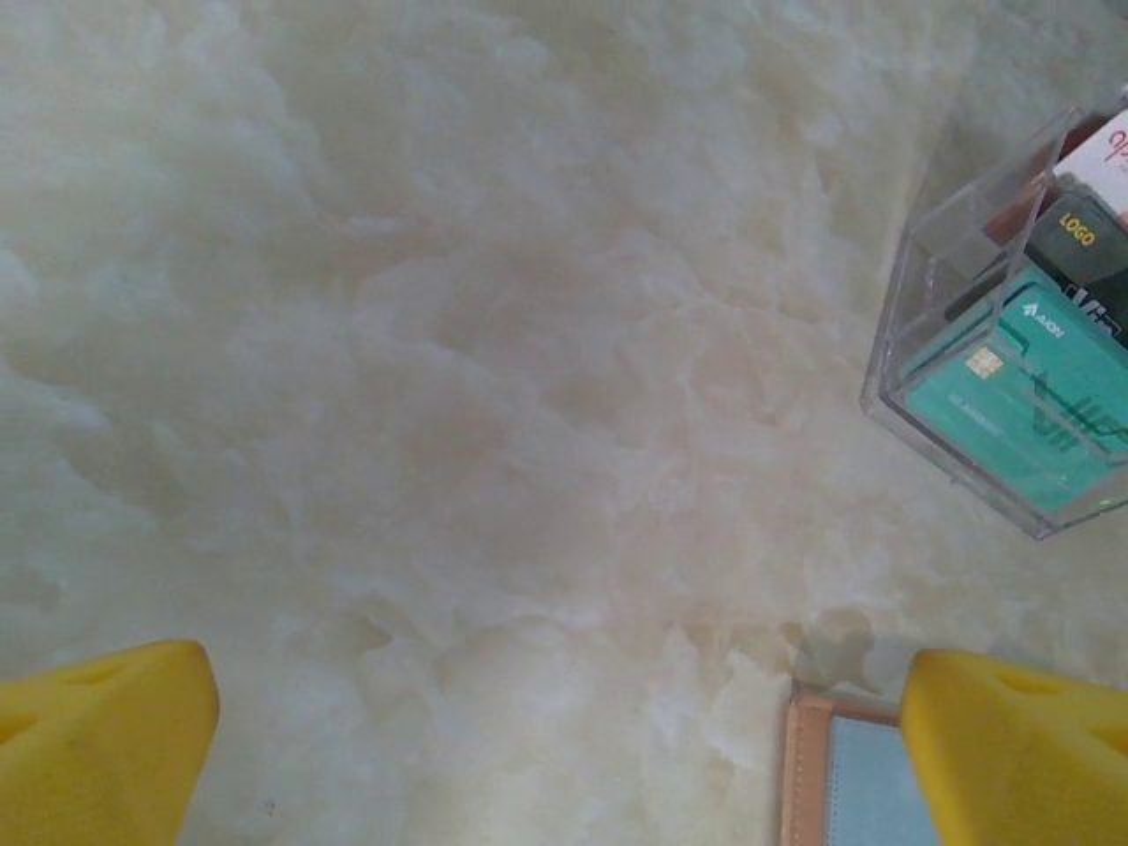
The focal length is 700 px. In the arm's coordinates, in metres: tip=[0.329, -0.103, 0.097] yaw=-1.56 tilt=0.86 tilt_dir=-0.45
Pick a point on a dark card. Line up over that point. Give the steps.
Dark card: at (1077, 238)
Spot straight below the gripper: (395, 661)
Error right in the image ~ 0.212 m
Error up in the image ~ 0.139 m
Image right, in the arm's axes = (cos(yaw), sin(yaw)) = (cos(-1.56), sin(-1.56)) = (0.011, -1.000)
Image up, in the arm's axes = (-sin(yaw), cos(yaw)) = (1.000, 0.011)
Move = error right * image right + error up * image up = 0.212 * (0.011, -1.000) + 0.139 * (1.000, 0.011) = (0.141, -0.210) m
New position = tip + move = (0.329, -0.103) + (0.141, -0.210) = (0.470, -0.313) m
Length of the move = sqrt(0.141**2 + (-0.210)**2) = 0.253 m
Lined up before the move (within 0.02 m)? 0.253 >= 0.02, so no
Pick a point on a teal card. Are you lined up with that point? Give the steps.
Teal card: at (1040, 397)
Spot straight below the gripper: (395, 661)
Error right in the image ~ 0.217 m
Error up in the image ~ 0.089 m
Image right, in the arm's axes = (cos(yaw), sin(yaw)) = (cos(-1.56), sin(-1.56)) = (0.011, -1.000)
Image up, in the arm's axes = (-sin(yaw), cos(yaw)) = (1.000, 0.011)
Move = error right * image right + error up * image up = 0.217 * (0.011, -1.000) + 0.089 * (1.000, 0.011) = (0.091, -0.216) m
New position = tip + move = (0.329, -0.103) + (0.091, -0.216) = (0.420, -0.319) m
Length of the move = sqrt(0.091**2 + (-0.216)**2) = 0.234 m
Lined up (within 0.02 m)? 0.234 >= 0.02, so no
